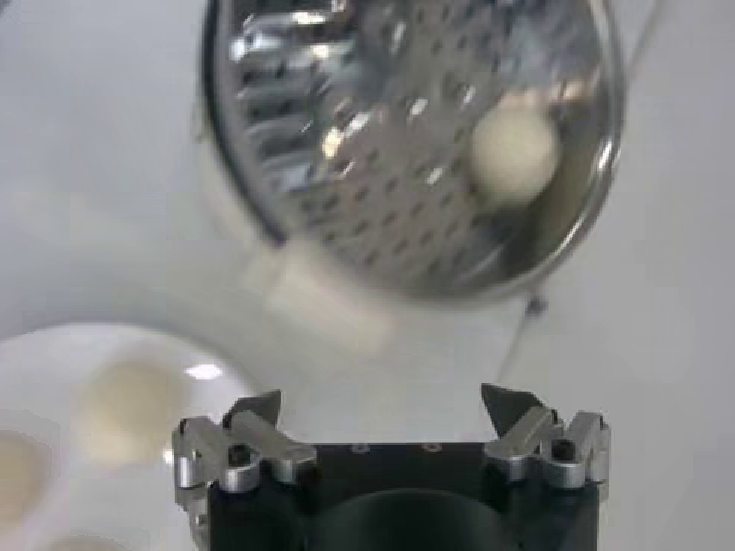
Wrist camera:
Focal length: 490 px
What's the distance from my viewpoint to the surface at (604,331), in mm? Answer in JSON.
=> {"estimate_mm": 526}
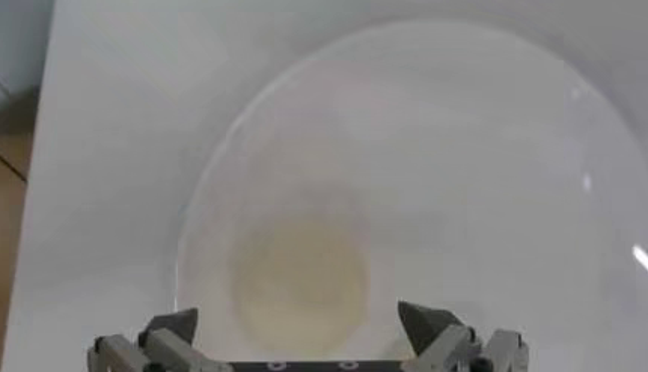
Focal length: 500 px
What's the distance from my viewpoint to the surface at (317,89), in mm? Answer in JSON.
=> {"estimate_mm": 285}
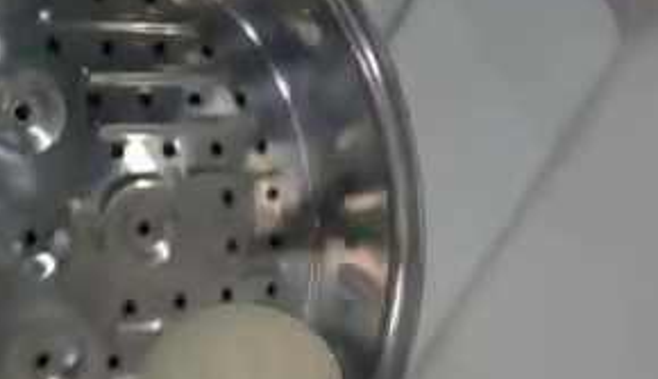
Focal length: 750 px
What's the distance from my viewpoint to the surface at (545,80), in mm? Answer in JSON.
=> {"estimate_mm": 718}
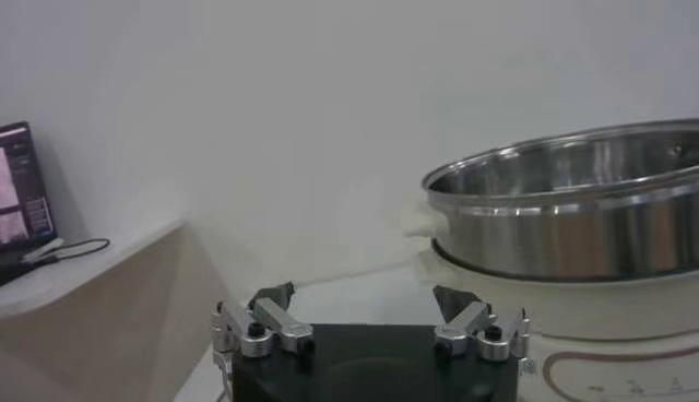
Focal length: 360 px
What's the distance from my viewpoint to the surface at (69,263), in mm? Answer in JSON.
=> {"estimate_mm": 558}
